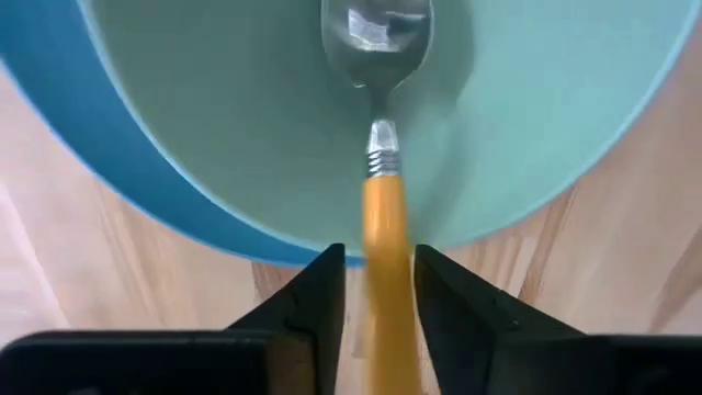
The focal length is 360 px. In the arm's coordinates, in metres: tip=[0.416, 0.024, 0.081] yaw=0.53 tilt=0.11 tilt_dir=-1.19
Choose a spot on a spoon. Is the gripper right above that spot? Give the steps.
Spoon: pixel (377, 165)
Going straight down, the gripper lands at: (386, 262)
Error right in the image ≈ -0.002 m
Error up in the image ≈ 0.024 m
Image right, in the arm's axes = (cos(yaw), sin(yaw)) = (cos(0.53), sin(0.53)) = (0.863, 0.506)
Image up, in the arm's axes = (-sin(yaw), cos(yaw)) = (-0.506, 0.863)
Move = error right · image right + error up · image up = -0.002 · (0.863, 0.506) + 0.024 · (-0.506, 0.863) = (-0.014, 0.020) m
Goal = tip + move = (0.416, 0.024) + (-0.014, 0.020) = (0.402, 0.044) m
Length of the move = √((-0.014)² + 0.020²) = 0.024 m
Lined up (within 0.02 m)? 0.024 ≥ 0.02, so no
